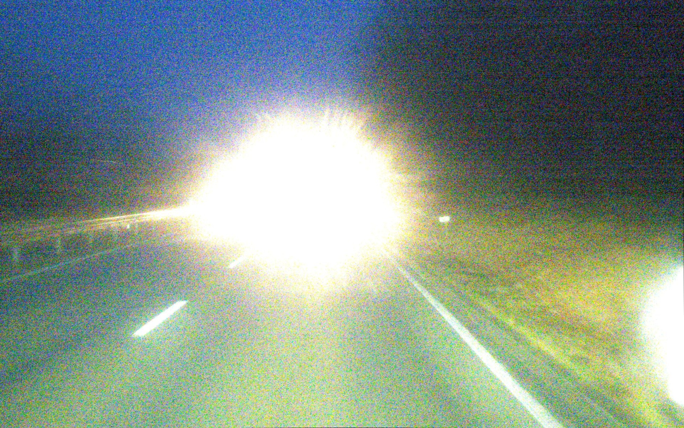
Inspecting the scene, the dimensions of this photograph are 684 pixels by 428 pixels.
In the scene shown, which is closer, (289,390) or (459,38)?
(289,390)

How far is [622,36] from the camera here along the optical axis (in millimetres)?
27667

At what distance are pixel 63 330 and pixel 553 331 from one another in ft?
17.5

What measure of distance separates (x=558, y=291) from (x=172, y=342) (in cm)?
637

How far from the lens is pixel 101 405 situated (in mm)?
8575

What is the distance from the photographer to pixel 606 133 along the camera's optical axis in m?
32.4

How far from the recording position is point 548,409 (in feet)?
29.1

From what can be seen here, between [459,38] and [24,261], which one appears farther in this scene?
[459,38]

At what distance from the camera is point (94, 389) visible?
9.32 m

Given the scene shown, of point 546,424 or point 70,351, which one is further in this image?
point 70,351

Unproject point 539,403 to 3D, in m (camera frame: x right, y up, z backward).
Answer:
(1.47, -1.42, -8.99)

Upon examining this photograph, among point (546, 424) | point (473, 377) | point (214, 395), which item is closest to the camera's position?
point (546, 424)

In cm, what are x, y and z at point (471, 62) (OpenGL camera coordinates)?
(515, 569, -4775)

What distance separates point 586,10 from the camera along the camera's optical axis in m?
30.2

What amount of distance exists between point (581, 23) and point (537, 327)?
742 inches

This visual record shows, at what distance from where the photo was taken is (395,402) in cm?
890

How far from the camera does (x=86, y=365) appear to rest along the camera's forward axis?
33.7 ft

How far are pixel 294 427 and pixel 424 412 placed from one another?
1157 millimetres

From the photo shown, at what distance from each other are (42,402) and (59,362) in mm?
1887

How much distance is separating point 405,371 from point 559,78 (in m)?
25.7

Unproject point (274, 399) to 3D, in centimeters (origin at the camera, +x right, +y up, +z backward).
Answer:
(-48, -138, -890)

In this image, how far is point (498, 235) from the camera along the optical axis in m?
29.3

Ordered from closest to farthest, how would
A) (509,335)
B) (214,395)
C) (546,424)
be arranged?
(546,424) → (214,395) → (509,335)
